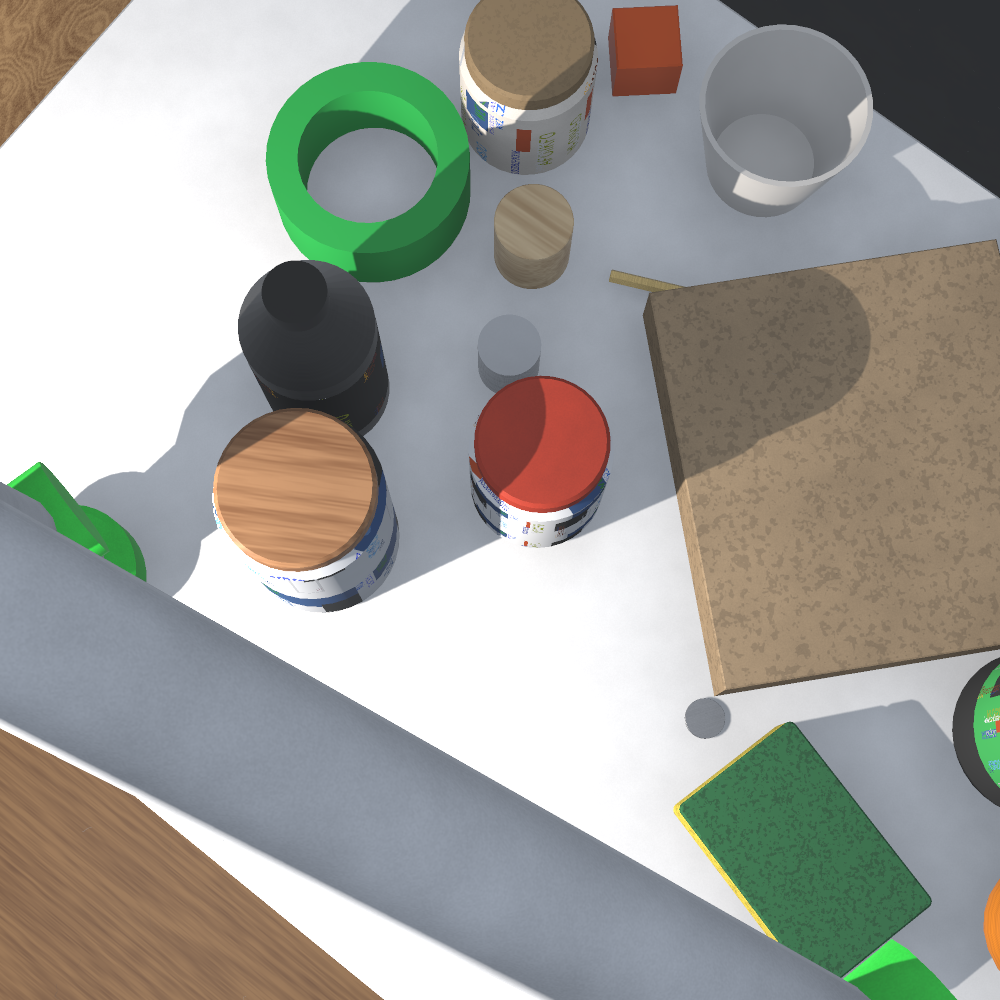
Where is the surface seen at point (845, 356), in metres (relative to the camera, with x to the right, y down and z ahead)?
(0.184, -0.076, 0.876)

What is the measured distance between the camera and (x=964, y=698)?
0.87m

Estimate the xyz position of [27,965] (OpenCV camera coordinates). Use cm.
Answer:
(-46.8, 46.1, 163.0)

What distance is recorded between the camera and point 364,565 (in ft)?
2.63

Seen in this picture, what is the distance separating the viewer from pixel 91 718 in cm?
33.9

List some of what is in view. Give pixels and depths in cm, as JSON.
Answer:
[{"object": "coin", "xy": [704, 718], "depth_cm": 87.6}]

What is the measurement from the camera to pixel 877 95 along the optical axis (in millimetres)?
1602

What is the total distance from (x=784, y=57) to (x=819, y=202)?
87mm

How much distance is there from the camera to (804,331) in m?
0.88

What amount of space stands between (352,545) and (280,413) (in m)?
0.07

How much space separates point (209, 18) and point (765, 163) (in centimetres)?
33.2

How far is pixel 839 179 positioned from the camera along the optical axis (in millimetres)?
939

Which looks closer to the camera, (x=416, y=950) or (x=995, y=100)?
(x=416, y=950)

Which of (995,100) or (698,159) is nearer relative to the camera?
(698,159)

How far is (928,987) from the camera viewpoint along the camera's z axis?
44.6cm

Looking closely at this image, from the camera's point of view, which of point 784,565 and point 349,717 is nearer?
point 349,717

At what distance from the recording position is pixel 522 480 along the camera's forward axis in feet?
2.62

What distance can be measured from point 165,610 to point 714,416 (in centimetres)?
55.3
